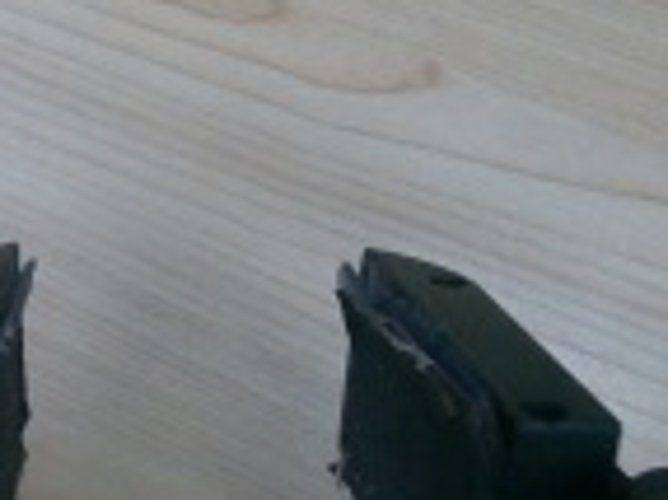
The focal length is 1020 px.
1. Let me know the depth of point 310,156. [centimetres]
That's 19.8 centimetres.
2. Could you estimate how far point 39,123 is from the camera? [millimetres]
It's roughly 186 millimetres from the lens.
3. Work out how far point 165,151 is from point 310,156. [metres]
About 0.028 metres.
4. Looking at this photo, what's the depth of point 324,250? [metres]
0.191 metres.
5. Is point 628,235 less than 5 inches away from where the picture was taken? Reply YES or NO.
NO.
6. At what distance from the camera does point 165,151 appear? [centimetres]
I'd estimate 19.1 centimetres.
